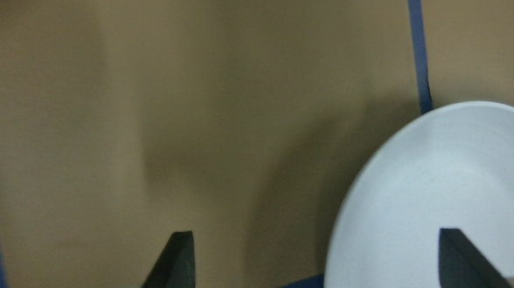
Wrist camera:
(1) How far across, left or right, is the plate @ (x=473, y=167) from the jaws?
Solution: Right by 11.5 cm
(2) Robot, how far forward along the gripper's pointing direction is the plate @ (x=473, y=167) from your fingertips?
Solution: 11.3 cm
